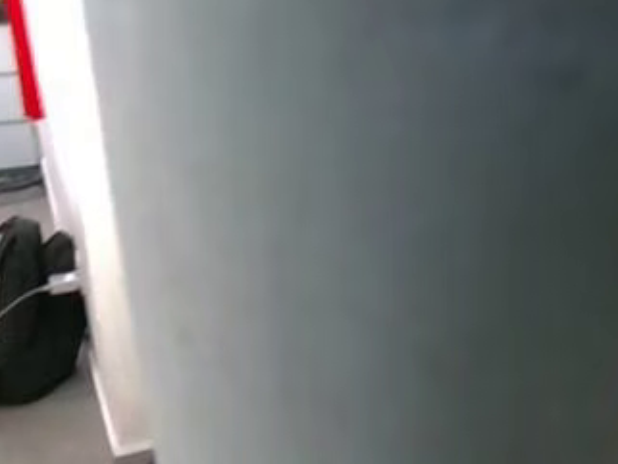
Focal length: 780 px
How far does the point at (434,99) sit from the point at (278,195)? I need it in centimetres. 1.3 centimetres
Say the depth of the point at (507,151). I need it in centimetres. 5.1 centimetres
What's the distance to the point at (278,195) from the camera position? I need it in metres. 0.056 metres
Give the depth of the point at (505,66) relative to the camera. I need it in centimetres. 5.0 centimetres
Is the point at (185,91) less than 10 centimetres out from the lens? Yes
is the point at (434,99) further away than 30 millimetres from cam Yes
